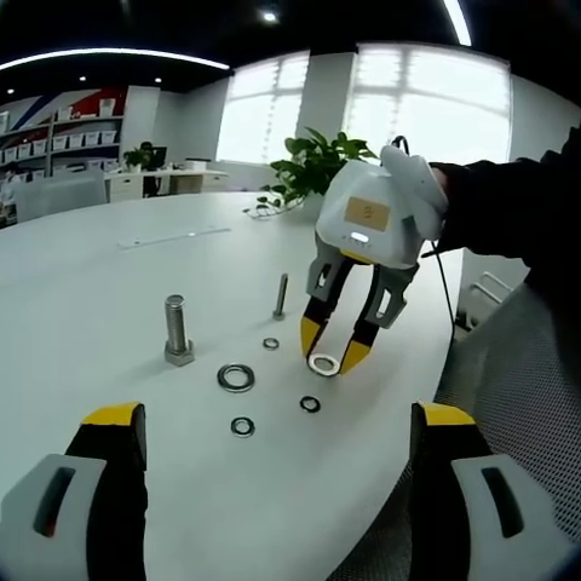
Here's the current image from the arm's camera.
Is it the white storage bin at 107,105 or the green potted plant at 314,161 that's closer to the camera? The green potted plant
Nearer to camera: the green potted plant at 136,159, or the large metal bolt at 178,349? The large metal bolt
